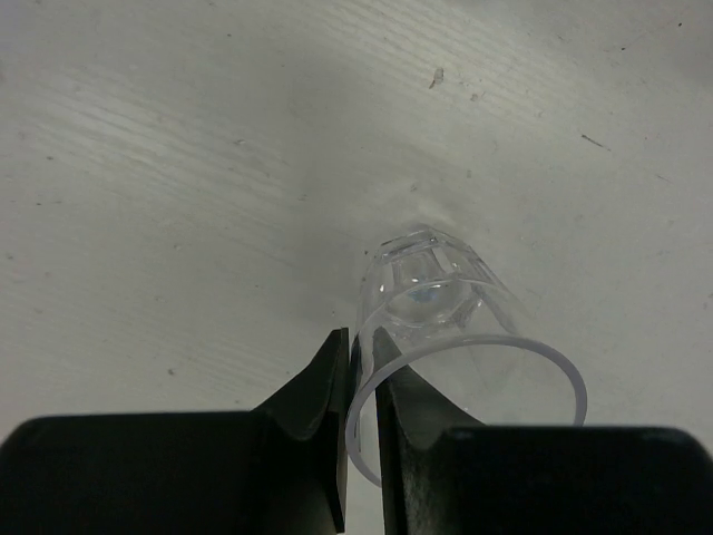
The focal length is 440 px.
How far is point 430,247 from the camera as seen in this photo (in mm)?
171

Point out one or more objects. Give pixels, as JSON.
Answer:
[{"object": "small clear tumbler", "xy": [447, 323]}]

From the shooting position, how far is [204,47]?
140 millimetres

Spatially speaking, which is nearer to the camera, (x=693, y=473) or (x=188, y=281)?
(x=693, y=473)

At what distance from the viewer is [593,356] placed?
0.668 feet

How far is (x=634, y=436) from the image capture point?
0.106ft

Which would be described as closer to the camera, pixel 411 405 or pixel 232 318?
pixel 411 405

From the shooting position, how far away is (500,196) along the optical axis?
0.168 meters

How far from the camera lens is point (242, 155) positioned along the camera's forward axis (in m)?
0.155

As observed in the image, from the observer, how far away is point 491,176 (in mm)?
165

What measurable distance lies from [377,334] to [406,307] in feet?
0.145

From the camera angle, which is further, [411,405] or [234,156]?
[234,156]

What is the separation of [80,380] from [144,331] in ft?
0.133

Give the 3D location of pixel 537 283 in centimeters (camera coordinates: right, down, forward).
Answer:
(7.3, 0.4, 18.5)

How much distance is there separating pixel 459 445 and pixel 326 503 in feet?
0.121

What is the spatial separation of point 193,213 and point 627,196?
0.552 feet

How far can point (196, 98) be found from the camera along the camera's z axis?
0.146m

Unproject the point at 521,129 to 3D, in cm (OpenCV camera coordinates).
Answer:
(5.7, -5.2, 15.8)
